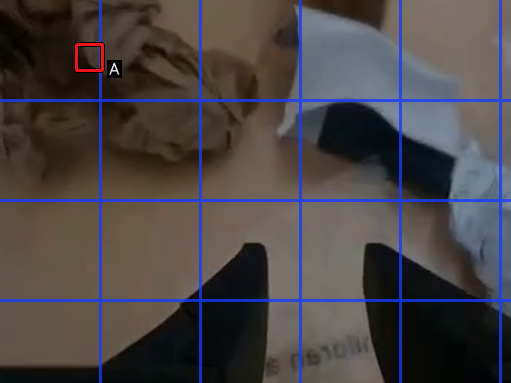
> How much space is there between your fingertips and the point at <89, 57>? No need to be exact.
87 millimeters
